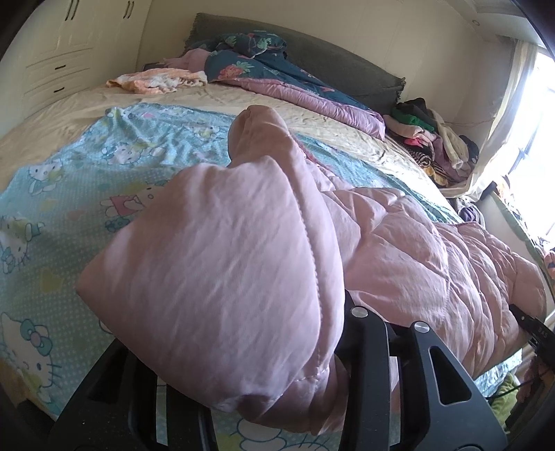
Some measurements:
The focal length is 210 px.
Distance of the spot at 343,155 from the lens, in centimeters? 61.7 centimeters.
quick q: the spot at 363,368 under 3 centimeters from the cam? No.
distance from camera to the spot at 313,78, in centimeters? 121.0 centimeters.
